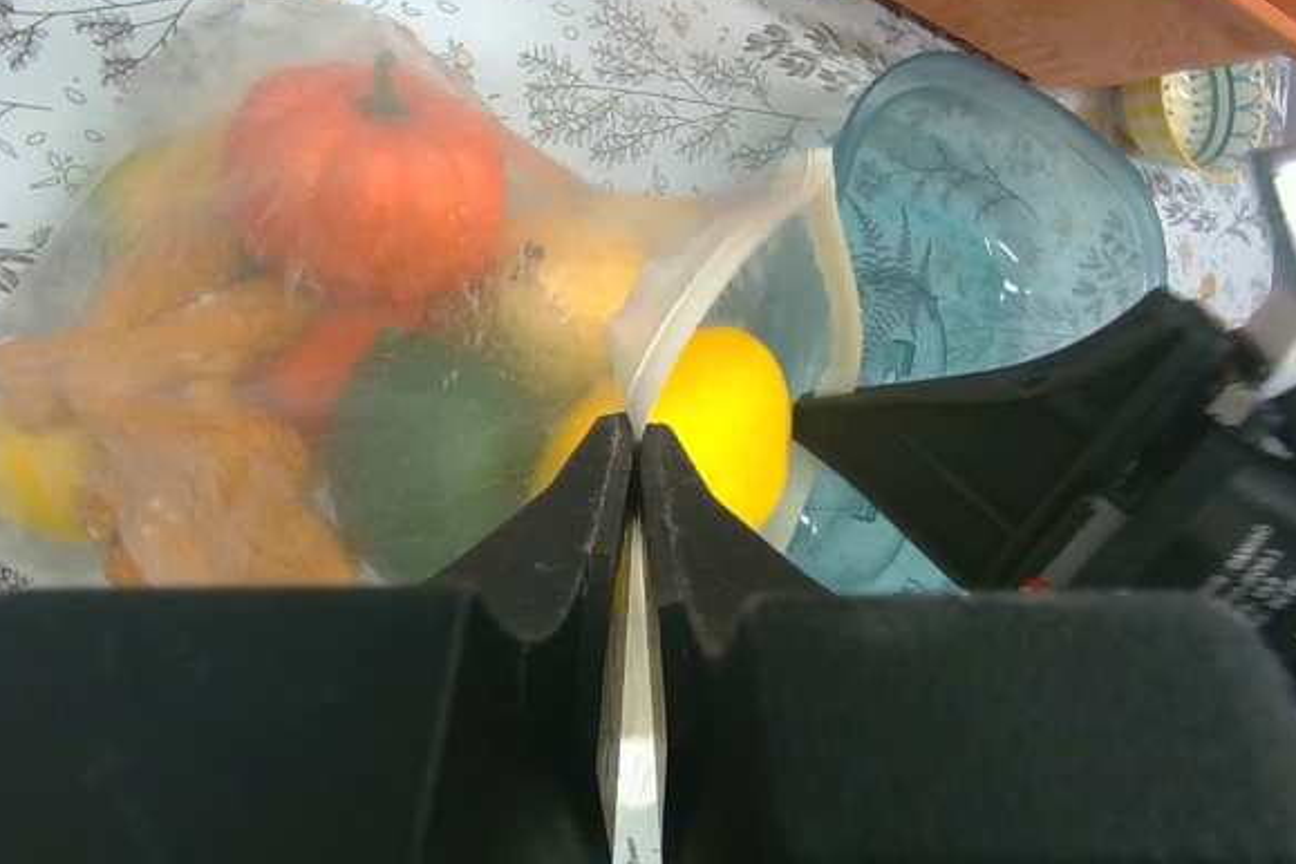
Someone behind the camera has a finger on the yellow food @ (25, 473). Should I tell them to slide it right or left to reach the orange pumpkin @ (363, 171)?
right
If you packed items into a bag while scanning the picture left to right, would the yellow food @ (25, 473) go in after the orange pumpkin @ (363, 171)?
no
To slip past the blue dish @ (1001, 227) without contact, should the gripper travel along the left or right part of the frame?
left
